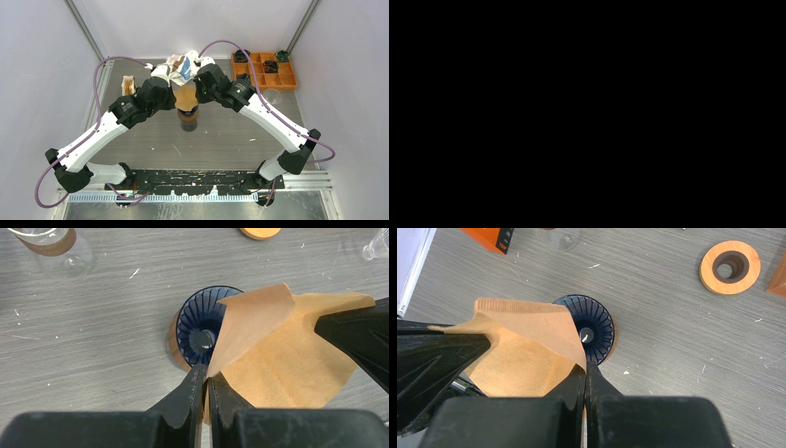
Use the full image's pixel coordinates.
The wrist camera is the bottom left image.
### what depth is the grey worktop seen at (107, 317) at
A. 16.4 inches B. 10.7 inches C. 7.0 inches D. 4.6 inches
A.

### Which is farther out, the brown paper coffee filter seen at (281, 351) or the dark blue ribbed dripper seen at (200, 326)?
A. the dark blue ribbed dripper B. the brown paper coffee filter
A.

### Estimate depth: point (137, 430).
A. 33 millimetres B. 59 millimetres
A.

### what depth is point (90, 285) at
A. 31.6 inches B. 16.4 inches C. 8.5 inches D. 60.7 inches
B.

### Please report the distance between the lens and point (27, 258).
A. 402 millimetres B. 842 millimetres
A.

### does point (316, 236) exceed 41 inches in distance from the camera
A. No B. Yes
A.

